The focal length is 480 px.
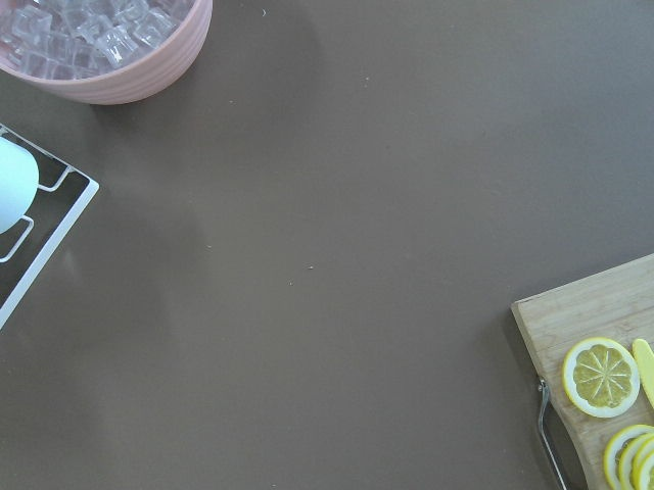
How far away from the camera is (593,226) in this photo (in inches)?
15.99

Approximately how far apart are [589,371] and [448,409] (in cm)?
11.0

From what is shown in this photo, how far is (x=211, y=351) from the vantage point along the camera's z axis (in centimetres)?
39.4

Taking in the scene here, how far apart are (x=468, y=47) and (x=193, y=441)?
1.391ft

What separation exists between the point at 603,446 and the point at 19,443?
0.46 m

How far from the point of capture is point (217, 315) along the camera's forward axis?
1.314ft

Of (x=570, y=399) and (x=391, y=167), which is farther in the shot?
(x=391, y=167)

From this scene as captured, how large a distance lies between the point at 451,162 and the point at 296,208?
143 mm

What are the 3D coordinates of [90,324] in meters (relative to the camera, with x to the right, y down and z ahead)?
(-0.201, 0.065, 0.403)

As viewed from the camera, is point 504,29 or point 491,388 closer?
point 491,388

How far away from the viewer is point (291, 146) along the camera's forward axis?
1.414 feet

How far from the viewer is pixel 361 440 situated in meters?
0.38

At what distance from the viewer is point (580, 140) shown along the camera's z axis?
1.388 ft

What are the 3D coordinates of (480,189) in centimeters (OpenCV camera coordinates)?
(13.4, -5.1, 41.6)

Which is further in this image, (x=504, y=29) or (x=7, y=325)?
(x=504, y=29)

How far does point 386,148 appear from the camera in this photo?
42.8 centimetres

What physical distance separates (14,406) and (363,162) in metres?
0.36

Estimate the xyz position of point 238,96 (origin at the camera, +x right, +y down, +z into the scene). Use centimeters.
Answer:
(-8.3, -14.1, 44.4)

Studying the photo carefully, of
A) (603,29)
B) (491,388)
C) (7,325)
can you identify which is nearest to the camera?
(491,388)

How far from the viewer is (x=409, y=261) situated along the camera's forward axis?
405mm

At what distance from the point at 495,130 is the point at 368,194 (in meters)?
0.13

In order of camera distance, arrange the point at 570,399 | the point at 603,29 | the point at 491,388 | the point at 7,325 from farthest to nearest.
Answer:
the point at 603,29 > the point at 7,325 > the point at 491,388 > the point at 570,399

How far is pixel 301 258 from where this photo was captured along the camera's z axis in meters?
0.41
